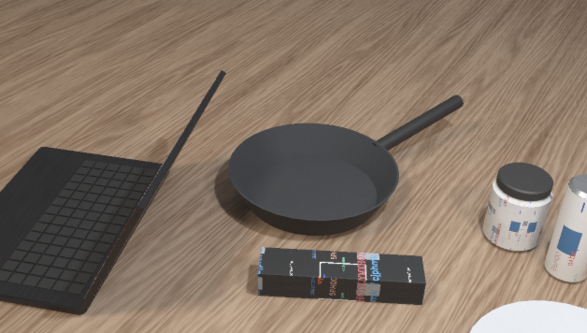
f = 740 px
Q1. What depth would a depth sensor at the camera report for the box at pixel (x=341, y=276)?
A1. 868 mm

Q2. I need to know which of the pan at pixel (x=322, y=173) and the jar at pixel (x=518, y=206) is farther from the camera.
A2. the pan

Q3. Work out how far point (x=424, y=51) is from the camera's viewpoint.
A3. 1464 mm

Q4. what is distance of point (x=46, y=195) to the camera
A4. 1019 mm

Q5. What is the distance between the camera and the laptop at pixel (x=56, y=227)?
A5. 960 mm

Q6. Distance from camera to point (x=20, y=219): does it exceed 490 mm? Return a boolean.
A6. true

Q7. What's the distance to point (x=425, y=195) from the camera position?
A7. 1070 mm

